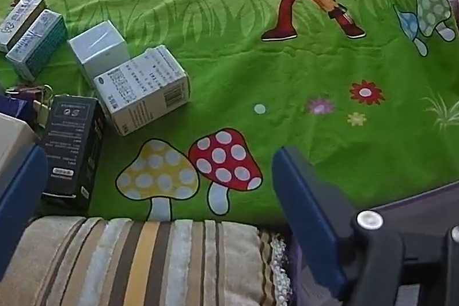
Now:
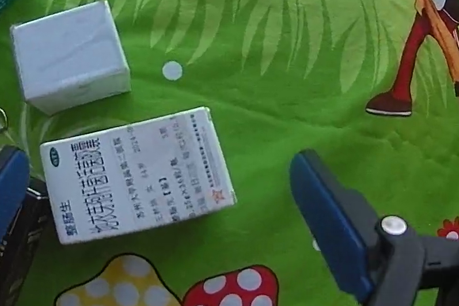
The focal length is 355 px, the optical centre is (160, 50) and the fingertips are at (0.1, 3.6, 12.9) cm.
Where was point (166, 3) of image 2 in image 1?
[138, 25]
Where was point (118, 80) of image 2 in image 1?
[122, 46]
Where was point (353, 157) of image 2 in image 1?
[261, 64]
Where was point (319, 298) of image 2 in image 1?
[273, 142]
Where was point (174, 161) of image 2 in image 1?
[154, 66]
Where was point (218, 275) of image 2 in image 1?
[203, 137]
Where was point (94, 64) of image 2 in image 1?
[110, 42]
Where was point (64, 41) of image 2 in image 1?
[95, 38]
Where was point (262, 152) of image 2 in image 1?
[207, 74]
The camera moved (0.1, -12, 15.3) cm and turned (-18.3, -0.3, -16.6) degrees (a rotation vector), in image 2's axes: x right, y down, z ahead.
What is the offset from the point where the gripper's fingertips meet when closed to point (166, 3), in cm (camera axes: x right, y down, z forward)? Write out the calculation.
Match in image 1: (138, 25)
Lens distortion: small
Corrected for the turn = (138, 25) rotated by (18.3, 0.3, 16.6) degrees = (164, -100)
Shift in y = -100 - 3 = -103 px
Pixels from centre = -100 - 50 = -150 px
Depth = (focal length * move down - pixels from centre * move ahead) / shift = (355 * (-12) - (-150) * 15.3) / (-103) = (-4260 - (-2295)) / (-103) = -1965 / (-103) = 19.1 cm
Right of the camera = (x - centre x) * depth / focal length = (166 - 160) * 19.1 / 355 = 0.3 cm
Down from the camera = (y - centre y) * depth / focal length = (3 - 50) * 19.1 / 355 = -2.5 cm
Offset = (right, down, depth) - fingertips = (0.3, -2.5, 19.1) - (0.1, 3.6, 12.9) = (0.2, -6.1, 6.2) cm
Between the fingers? no
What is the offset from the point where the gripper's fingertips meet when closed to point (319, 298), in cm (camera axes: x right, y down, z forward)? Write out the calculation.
Match in image 1: (273, 142)
Lens distortion: too large to triangulate
Estimated depth: about 13.7 cm
Right of the camera: about 8.2 cm
Down from the camera: about 12.9 cm
Offset = (right, down, depth) - fingertips = (8.2, 12.9, 13.7) - (0.1, 3.6, 12.9) = (8.1, 9.3, 0.8) cm
Between the fingers? no
